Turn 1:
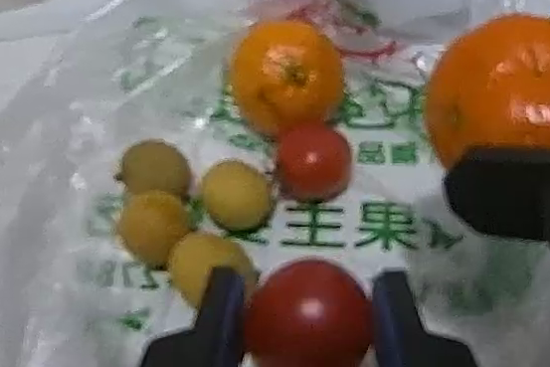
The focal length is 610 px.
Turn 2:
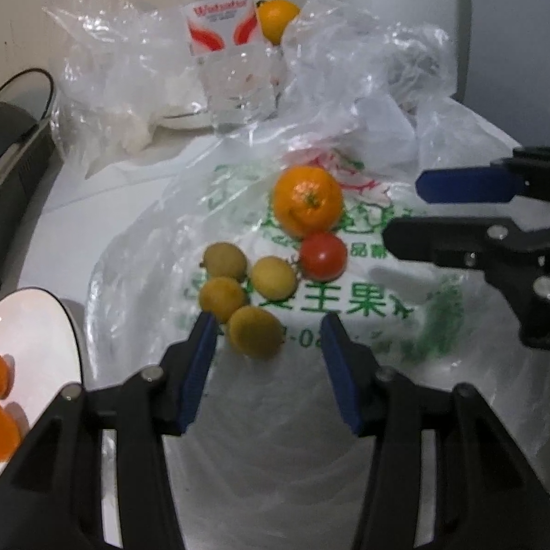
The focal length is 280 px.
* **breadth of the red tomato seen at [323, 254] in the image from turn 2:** 1.1 inches
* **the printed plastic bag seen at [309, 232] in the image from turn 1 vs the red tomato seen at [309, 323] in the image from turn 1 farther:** the printed plastic bag
